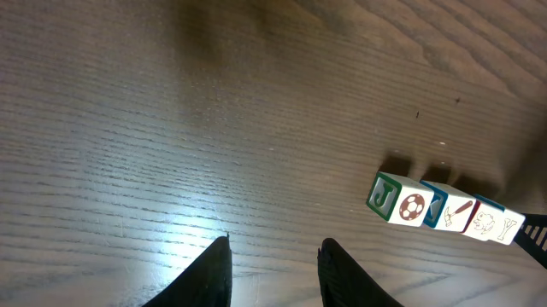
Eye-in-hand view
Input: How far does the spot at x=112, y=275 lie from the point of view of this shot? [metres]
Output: 0.183 m.
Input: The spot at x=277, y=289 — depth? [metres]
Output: 0.224 m.
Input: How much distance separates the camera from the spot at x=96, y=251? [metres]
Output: 0.176 m.
